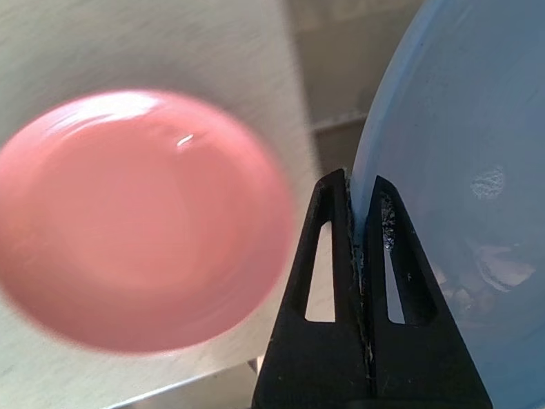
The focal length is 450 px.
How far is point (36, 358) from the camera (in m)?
0.34
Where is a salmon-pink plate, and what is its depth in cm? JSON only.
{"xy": [132, 217], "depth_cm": 31.4}
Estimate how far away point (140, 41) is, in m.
0.27
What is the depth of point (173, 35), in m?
0.28
